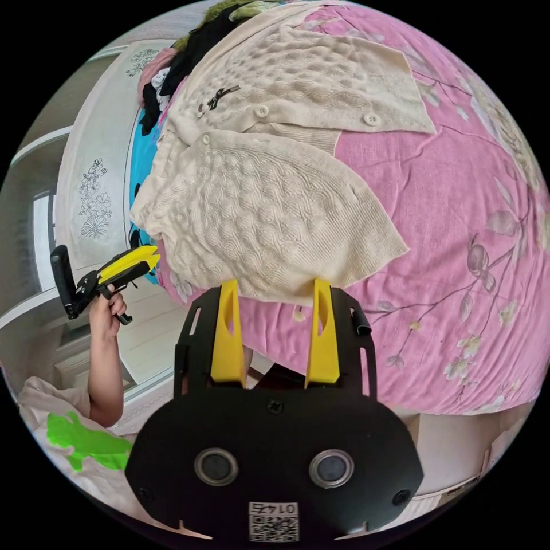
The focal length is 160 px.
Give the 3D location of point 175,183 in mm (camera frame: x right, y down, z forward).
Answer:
(-171, -168, 220)

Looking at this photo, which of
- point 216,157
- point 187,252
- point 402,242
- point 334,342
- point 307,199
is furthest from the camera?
point 187,252

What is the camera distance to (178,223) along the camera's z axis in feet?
0.731

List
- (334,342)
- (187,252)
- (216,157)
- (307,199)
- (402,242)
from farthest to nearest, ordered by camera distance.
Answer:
1. (187,252)
2. (216,157)
3. (307,199)
4. (402,242)
5. (334,342)

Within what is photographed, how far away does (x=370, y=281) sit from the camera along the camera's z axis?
0.418ft

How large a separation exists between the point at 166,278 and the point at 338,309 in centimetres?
46.8

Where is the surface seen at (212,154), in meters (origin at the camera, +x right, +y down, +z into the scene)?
(-0.085, -0.176, 0.175)

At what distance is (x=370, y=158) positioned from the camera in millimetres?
98

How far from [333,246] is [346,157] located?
0.274 feet

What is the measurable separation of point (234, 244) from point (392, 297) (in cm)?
16.4

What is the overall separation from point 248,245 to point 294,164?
0.301ft

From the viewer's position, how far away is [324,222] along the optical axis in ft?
0.415

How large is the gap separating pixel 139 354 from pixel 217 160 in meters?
1.280

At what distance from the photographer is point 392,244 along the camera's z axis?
0.107m

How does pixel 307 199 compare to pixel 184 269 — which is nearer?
pixel 307 199

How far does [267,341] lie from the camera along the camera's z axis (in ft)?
0.752

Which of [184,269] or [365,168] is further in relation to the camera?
[184,269]

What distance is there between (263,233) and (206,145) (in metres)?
0.178

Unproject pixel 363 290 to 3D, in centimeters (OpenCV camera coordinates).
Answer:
(8.2, 1.0, 13.3)

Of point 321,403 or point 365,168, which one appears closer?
point 321,403

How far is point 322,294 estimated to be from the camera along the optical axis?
100 mm

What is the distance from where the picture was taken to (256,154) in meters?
0.141

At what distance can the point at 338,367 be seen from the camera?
0.198ft
